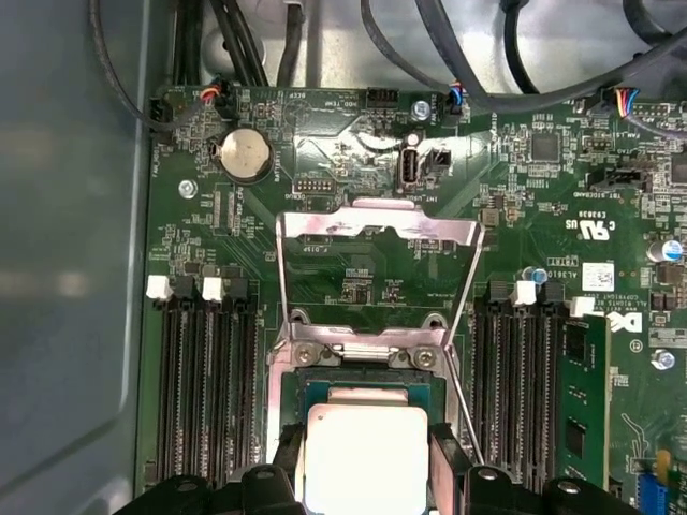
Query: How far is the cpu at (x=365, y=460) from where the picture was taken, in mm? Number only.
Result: 146
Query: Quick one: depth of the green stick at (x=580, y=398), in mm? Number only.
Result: 151
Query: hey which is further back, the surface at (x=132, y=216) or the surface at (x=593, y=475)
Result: surface at (x=132, y=216)
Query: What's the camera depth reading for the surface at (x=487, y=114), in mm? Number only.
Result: 175
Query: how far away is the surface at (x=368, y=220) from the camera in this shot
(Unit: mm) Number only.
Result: 122
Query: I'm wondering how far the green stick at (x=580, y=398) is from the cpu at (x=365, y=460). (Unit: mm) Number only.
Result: 80
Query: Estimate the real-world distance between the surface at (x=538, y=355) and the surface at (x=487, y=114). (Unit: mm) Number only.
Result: 100
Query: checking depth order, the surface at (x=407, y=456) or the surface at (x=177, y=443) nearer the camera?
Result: surface at (x=407, y=456)
